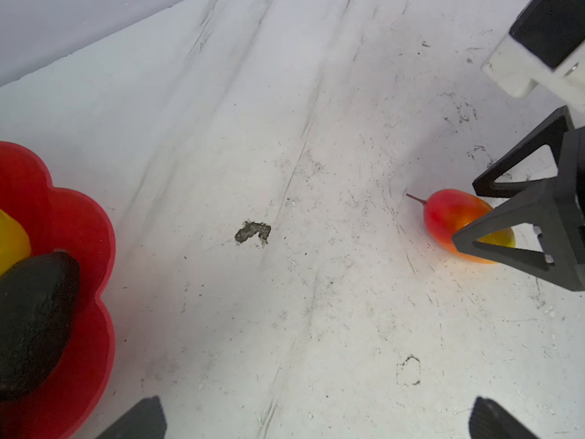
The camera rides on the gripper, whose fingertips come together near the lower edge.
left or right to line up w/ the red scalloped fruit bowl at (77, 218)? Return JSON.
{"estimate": "left"}
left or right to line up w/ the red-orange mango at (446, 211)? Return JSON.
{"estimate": "right"}
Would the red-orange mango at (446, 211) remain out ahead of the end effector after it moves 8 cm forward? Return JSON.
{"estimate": true}
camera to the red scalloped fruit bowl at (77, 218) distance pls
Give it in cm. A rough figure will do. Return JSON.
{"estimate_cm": 23}
